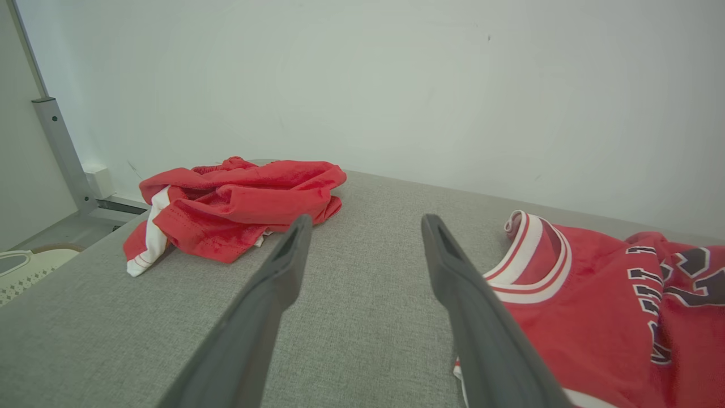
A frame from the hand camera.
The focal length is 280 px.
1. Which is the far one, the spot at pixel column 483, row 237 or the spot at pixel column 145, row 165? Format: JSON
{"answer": "spot at pixel column 145, row 165"}
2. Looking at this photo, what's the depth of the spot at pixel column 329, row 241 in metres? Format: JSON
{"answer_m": 0.298}
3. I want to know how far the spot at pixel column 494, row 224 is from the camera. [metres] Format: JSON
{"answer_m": 0.364}
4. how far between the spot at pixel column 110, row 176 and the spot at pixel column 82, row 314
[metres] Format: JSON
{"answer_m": 0.819}
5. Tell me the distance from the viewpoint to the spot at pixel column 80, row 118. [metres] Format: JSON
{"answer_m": 0.729}
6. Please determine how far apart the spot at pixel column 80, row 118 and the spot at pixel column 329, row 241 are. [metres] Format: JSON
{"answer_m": 0.913}
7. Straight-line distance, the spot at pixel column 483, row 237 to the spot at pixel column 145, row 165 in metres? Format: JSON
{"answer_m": 0.886}
